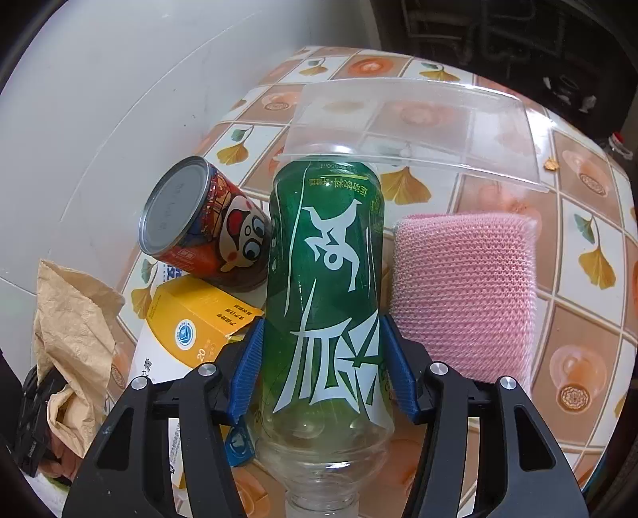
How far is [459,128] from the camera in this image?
17.8 cm

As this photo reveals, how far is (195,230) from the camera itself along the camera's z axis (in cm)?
10.7

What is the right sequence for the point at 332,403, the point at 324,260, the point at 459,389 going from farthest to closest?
1. the point at 324,260
2. the point at 332,403
3. the point at 459,389

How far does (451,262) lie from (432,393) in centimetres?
7.4

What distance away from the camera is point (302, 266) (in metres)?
0.10

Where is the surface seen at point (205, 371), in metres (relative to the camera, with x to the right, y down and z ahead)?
(-0.041, 0.037, 0.070)

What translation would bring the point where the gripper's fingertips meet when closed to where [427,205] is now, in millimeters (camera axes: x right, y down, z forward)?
(72, -79, 34)

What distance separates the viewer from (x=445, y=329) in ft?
0.35

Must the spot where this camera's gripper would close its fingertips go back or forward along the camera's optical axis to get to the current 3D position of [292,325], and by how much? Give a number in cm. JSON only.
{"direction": "back", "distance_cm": 3.4}

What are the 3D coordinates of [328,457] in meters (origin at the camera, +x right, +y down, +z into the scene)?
(0.001, 0.074, 0.072)

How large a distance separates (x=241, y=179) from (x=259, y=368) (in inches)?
7.68

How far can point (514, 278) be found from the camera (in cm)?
10.2

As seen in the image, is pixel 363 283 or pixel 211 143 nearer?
pixel 363 283

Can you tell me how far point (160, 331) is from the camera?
0.11 meters

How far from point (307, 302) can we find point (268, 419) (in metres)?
0.05

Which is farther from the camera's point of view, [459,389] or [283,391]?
[283,391]

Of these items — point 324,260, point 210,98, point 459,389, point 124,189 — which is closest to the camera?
point 459,389

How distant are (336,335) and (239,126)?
0.982 ft

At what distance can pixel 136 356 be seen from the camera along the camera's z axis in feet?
0.36

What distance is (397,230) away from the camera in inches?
5.77

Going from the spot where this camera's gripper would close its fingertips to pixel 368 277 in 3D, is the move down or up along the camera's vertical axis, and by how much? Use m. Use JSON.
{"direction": "up", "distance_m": 0.030}

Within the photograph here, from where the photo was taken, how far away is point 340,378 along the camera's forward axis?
0.280ft

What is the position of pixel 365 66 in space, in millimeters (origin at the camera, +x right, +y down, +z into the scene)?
(54, -276, 257)

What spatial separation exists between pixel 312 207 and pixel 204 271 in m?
0.07

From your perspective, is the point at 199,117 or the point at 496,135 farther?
the point at 199,117

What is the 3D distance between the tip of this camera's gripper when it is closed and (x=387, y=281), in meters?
0.05

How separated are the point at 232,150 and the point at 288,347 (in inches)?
9.84
